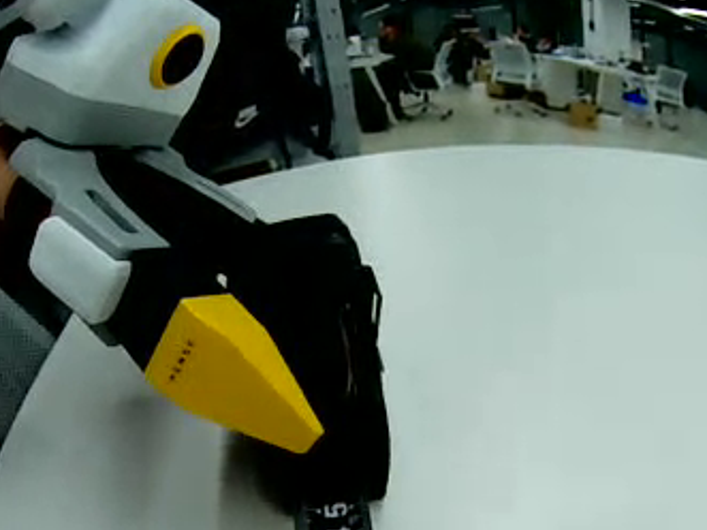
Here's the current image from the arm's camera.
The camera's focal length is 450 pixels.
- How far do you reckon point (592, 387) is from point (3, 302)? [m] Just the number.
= 0.389
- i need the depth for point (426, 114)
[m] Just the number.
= 4.150
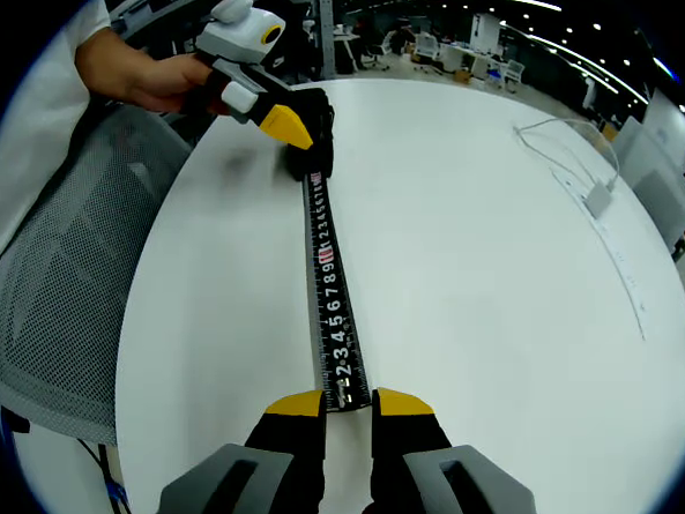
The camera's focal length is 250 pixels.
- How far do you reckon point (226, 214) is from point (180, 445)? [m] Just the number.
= 0.203
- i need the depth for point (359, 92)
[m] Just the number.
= 0.405
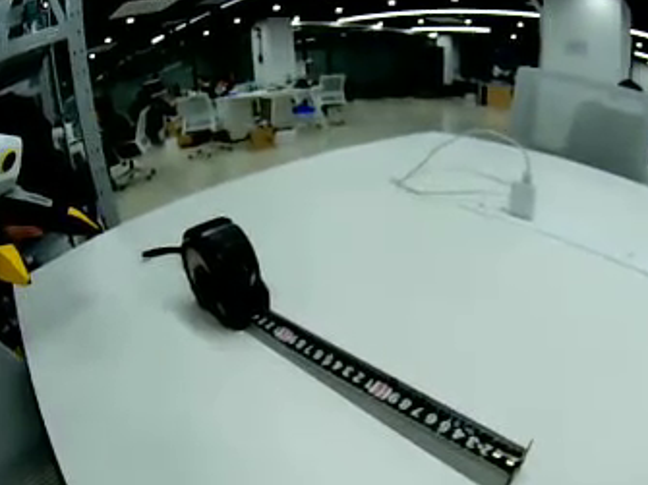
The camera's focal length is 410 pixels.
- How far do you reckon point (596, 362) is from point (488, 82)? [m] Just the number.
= 5.787
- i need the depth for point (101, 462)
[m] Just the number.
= 0.213
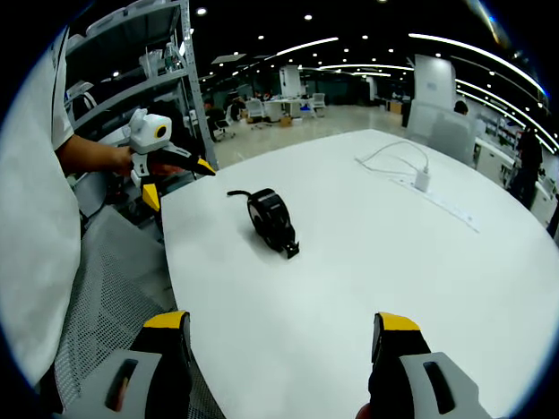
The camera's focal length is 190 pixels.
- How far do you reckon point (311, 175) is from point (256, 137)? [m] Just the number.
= 3.380
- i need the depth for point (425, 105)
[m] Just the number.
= 0.725
